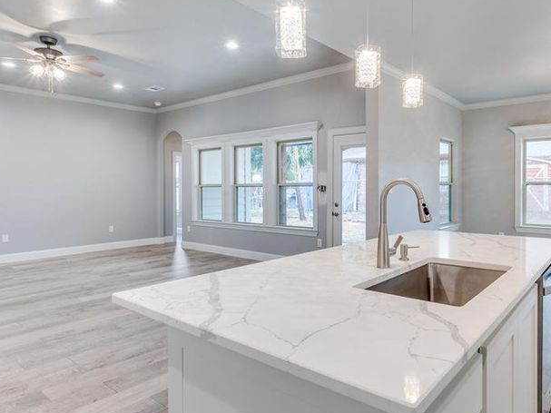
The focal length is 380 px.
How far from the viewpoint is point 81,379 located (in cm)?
267

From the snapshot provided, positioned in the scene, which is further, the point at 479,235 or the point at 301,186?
the point at 301,186

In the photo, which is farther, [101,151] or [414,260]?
[101,151]

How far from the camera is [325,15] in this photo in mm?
3102

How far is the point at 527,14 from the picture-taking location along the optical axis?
2.91m

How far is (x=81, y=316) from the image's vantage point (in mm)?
3892

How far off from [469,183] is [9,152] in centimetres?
777

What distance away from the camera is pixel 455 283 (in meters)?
1.83

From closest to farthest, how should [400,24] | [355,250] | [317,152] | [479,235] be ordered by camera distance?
1. [355,250]
2. [479,235]
3. [400,24]
4. [317,152]

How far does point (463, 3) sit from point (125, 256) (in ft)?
21.0

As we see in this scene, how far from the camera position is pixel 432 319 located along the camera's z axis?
103 centimetres

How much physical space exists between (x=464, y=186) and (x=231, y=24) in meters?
4.85

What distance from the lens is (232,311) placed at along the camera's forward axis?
1.17 m

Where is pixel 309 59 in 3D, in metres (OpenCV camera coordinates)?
(0.46, -1.90, 4.77)

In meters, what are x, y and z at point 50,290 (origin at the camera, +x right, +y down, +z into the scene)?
(-2.63, 0.98, 4.92)

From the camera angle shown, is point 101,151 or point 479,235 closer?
point 479,235

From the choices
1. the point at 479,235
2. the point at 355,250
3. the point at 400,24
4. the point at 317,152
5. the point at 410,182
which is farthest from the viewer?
the point at 317,152

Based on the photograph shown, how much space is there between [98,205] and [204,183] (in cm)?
201

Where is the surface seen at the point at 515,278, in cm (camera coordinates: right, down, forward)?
(97, 29, 143)

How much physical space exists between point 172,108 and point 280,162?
3187 mm

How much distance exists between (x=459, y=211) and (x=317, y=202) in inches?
109

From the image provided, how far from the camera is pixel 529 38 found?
3383mm

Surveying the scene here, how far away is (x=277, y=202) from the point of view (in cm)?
616
